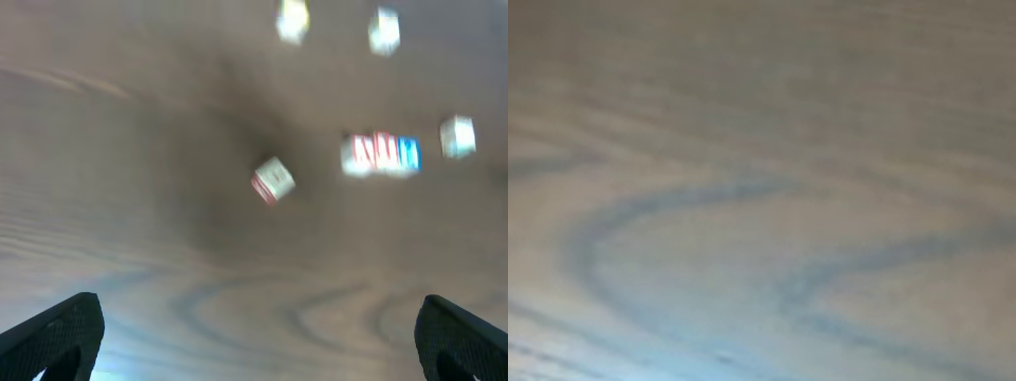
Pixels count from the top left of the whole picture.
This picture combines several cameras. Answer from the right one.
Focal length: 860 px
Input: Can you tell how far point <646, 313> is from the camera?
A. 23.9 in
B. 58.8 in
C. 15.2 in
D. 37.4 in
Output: C
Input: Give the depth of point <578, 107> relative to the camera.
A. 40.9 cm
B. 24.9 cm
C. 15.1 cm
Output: A
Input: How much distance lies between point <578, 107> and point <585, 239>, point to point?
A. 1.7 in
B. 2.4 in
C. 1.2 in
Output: B
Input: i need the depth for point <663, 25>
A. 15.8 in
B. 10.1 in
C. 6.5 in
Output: A
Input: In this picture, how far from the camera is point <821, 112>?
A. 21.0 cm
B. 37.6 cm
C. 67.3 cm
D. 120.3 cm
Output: B
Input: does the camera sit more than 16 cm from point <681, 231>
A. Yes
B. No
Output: A
